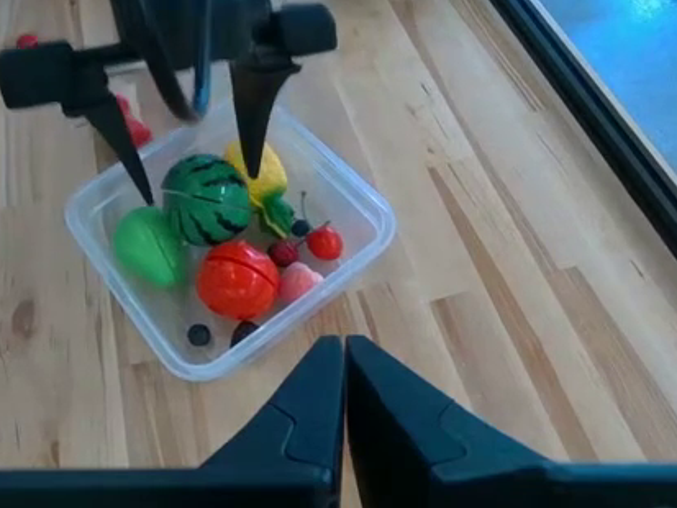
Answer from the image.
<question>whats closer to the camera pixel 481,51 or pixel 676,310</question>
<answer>pixel 676,310</answer>
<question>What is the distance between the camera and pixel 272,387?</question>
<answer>35.5 cm</answer>
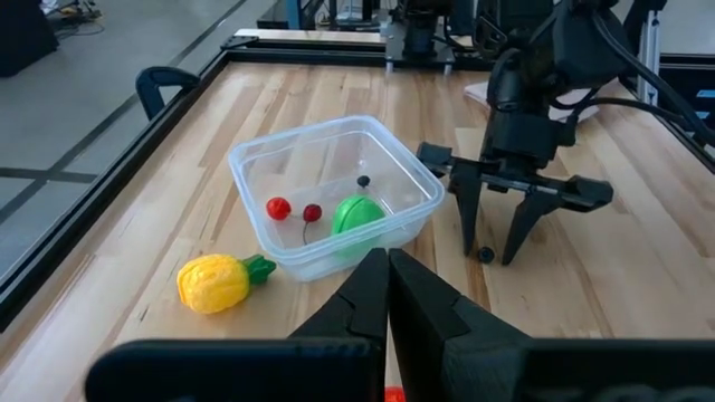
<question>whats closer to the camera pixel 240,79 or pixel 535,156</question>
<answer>pixel 535,156</answer>
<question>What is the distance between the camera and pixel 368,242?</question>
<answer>32.4 cm</answer>
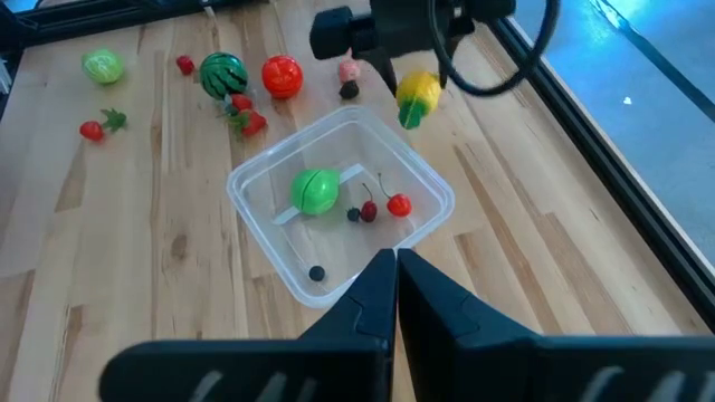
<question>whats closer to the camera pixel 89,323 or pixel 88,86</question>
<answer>pixel 89,323</answer>
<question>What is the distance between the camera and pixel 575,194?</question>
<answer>40.2 cm</answer>
